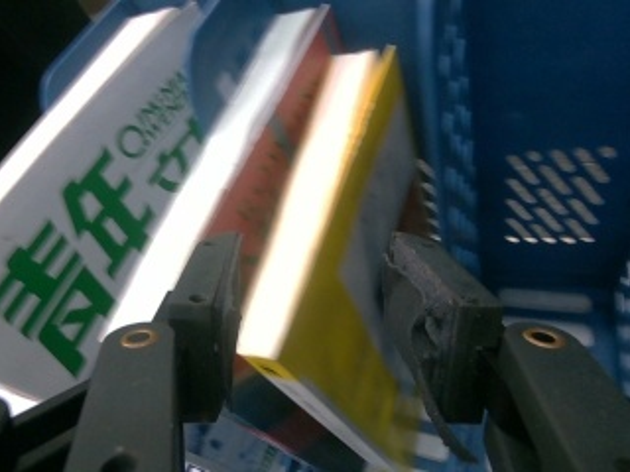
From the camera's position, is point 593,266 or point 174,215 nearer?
point 174,215

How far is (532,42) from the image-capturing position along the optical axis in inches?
7.63

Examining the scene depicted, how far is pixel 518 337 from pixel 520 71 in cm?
17.5

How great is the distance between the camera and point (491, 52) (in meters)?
0.202

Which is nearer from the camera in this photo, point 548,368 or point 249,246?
point 548,368

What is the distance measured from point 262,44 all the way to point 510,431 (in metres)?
0.176

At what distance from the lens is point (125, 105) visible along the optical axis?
0.189m

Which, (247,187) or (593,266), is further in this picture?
(593,266)

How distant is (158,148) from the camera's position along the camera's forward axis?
20.6 cm

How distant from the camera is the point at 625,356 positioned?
0.892 feet

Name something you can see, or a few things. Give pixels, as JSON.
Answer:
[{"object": "yellow book", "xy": [331, 295]}]

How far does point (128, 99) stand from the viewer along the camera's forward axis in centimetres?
19.0

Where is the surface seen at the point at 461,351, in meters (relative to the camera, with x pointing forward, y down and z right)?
(0.073, 0.019, 0.024)

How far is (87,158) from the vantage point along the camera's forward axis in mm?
177

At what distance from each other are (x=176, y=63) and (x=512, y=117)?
0.564 ft

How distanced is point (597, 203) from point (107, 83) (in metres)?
0.270

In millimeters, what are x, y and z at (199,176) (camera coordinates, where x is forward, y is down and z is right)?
(146, -21, -40)

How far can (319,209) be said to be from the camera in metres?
0.133
